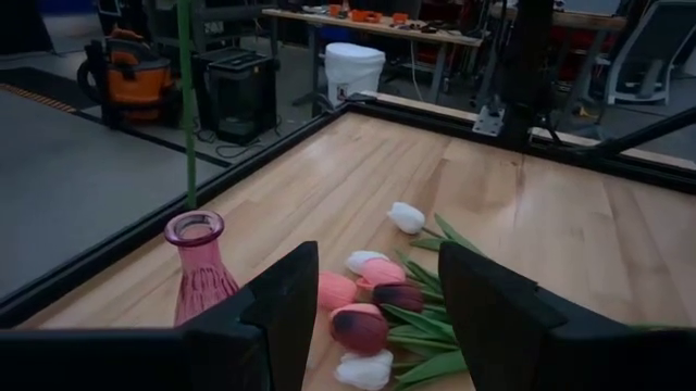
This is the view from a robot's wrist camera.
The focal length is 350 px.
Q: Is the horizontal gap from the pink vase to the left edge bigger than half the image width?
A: No.
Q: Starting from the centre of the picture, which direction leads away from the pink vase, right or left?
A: Right.
